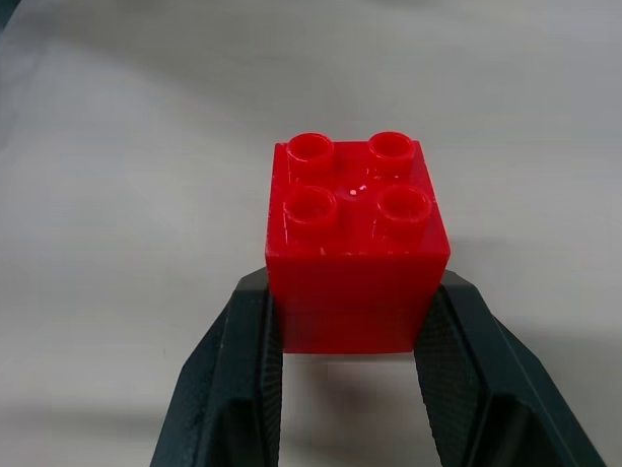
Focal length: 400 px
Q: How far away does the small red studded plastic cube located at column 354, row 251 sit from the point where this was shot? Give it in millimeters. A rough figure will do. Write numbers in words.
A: sixty-nine millimetres
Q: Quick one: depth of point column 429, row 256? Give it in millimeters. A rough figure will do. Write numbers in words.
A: sixty-eight millimetres
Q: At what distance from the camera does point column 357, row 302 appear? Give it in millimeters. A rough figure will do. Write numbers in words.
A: seventy-six millimetres
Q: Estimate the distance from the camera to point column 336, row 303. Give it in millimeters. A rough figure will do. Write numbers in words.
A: seventy-seven millimetres
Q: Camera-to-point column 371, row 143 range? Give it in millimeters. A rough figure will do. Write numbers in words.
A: eighty-two millimetres
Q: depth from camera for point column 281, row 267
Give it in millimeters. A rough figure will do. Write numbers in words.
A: seventy-one millimetres
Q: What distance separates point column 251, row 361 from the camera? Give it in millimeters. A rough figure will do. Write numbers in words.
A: sixty-one millimetres
